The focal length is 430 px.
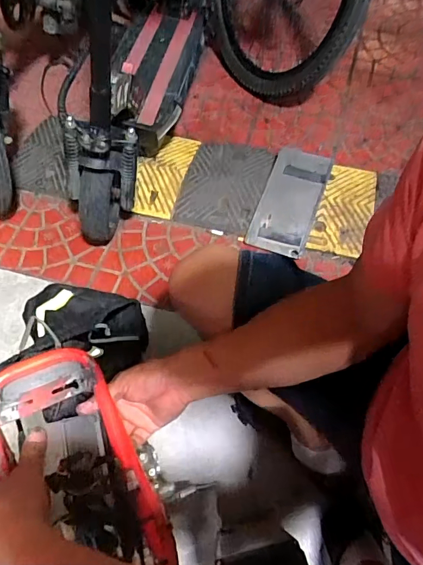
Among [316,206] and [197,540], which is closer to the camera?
[197,540]

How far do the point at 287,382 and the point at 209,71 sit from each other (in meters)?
1.47

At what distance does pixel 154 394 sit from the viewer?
554 millimetres

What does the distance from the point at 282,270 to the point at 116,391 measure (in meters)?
0.28

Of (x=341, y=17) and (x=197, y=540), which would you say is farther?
(x=341, y=17)

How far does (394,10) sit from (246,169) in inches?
41.26

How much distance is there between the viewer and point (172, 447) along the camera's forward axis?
0.86 meters

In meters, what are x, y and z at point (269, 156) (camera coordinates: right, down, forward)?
(0.166, -0.357, 1.231)

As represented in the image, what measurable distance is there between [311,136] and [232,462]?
96.1 centimetres

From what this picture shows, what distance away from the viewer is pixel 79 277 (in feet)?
3.42

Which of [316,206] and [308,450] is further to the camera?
[316,206]

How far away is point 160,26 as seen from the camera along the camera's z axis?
4.008 ft

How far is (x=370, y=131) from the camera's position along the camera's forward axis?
1359mm

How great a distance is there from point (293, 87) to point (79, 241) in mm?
751

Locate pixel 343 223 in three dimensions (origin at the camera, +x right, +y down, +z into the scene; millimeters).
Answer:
(332, -148, 1087)

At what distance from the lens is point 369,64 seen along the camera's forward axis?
1.45 metres

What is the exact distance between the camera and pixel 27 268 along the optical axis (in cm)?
105.4

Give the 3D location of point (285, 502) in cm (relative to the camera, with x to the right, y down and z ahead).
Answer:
(14.0, 41.6, 82.0)

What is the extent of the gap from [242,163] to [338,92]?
476 millimetres

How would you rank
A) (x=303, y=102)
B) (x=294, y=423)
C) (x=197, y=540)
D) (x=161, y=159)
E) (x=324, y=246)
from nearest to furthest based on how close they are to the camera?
(x=294, y=423), (x=197, y=540), (x=324, y=246), (x=161, y=159), (x=303, y=102)

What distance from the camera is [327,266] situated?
1.06 metres

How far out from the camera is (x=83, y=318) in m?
0.79

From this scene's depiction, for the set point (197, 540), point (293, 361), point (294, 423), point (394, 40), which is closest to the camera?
point (293, 361)
